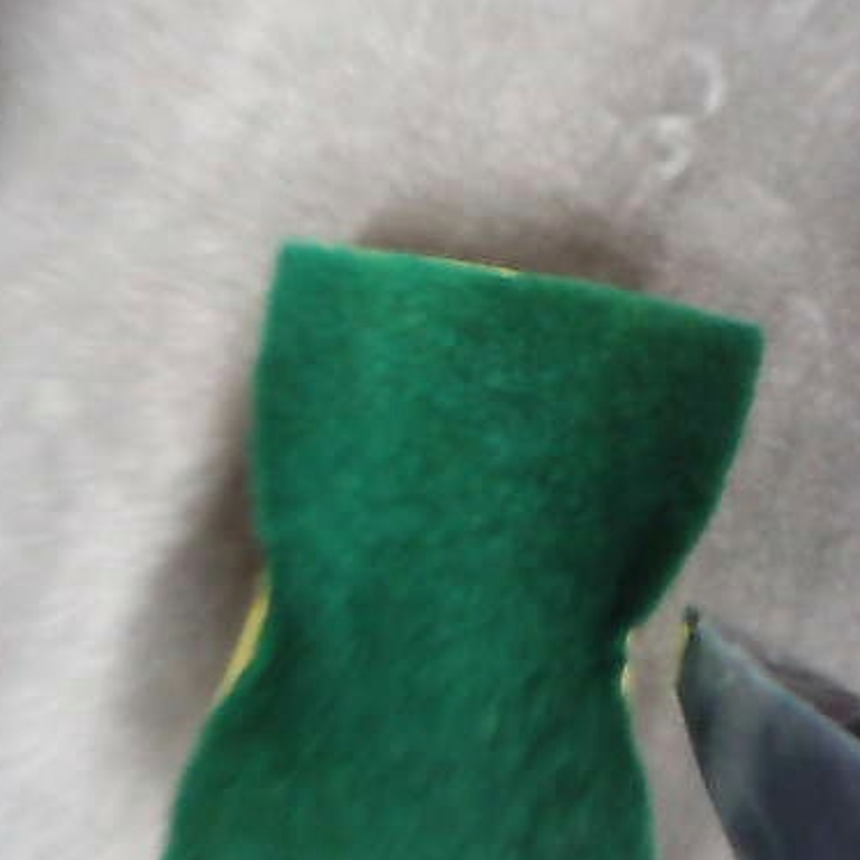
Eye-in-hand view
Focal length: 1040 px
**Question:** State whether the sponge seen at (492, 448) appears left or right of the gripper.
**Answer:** right

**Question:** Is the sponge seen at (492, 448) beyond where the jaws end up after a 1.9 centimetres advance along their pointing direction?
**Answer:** no

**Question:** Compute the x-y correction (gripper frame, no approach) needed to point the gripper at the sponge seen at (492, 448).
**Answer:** 2.0 centimetres right, 2.3 centimetres up

